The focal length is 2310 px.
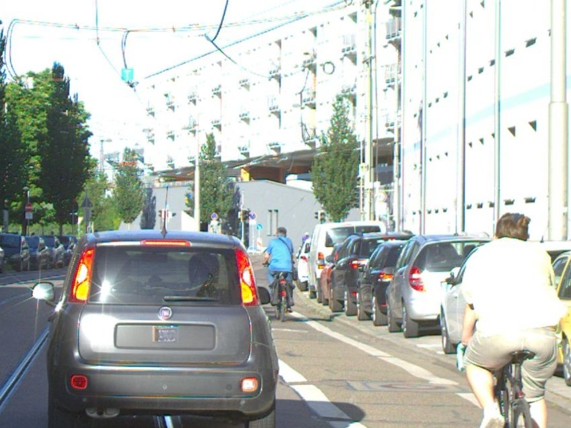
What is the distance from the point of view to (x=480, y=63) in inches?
2344

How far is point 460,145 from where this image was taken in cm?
6385

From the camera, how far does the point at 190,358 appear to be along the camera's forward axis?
50.8 feet

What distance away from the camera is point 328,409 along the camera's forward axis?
2023 cm

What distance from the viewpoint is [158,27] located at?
62.6 meters

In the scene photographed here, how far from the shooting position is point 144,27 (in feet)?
206

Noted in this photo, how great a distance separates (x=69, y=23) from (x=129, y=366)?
48660mm

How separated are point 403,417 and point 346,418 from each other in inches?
24.7

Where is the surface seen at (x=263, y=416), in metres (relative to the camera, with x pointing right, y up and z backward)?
(-0.15, -1.36, -15.60)

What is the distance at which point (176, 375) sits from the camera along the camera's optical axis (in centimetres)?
1543

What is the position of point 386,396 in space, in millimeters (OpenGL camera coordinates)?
(964, -1732, -22154)

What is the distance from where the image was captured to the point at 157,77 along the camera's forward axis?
200ft

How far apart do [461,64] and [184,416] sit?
4954 centimetres

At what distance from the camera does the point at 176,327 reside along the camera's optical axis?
15.5 metres

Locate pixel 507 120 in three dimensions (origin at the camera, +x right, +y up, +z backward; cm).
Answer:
(493, 205, -5182)
